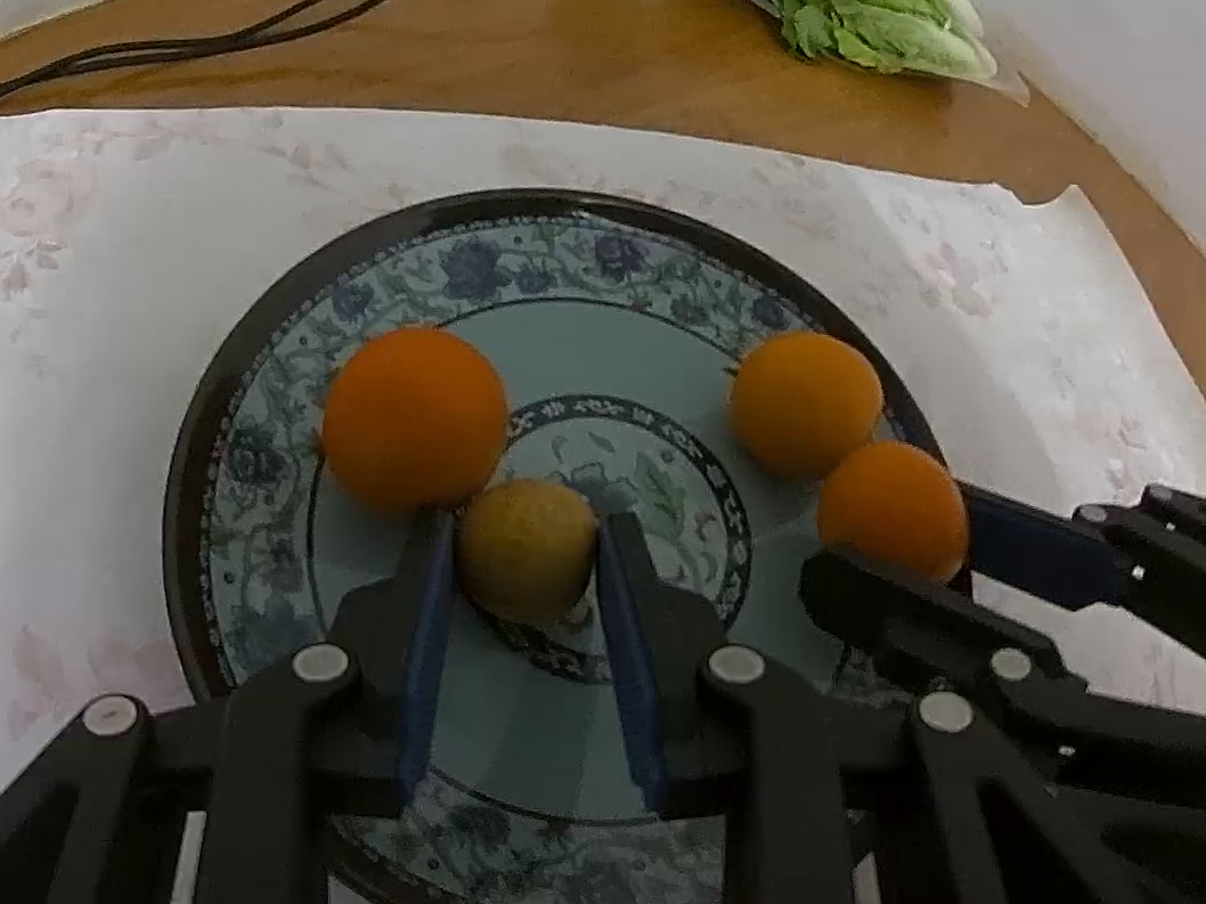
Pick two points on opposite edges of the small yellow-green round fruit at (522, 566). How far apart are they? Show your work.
True size ≈ 2.5 cm
Edge pixels: (518, 621), (531, 479)
Size in pixels = √((531 - 518)² + (621 - 479)²) = 143 px
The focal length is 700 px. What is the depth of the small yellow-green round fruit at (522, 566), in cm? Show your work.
Depth = focal length × true size / size in pixels = 700 × 2.5 / 143 = 12.2 cm
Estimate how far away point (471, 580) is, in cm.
11.7
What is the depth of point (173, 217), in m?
0.187
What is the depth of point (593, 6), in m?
0.320
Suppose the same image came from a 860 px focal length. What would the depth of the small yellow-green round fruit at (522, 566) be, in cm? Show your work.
Depth = focal length × true size / size in pixels = 860 × 2.5 / 143 = 15.0 cm
